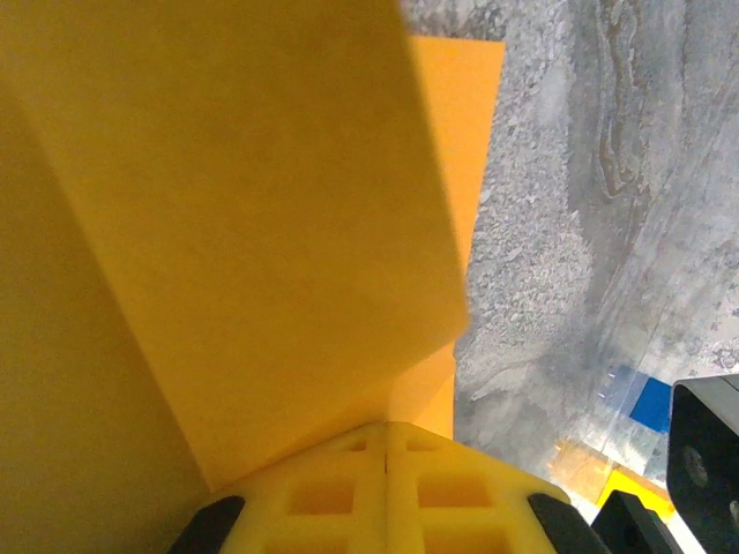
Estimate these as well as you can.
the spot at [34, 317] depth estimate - 4.3 cm.
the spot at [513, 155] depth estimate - 9.2 cm.
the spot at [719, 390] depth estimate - 11.0 cm.
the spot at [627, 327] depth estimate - 21.1 cm.
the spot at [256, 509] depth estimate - 6.0 cm.
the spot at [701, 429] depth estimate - 11.0 cm.
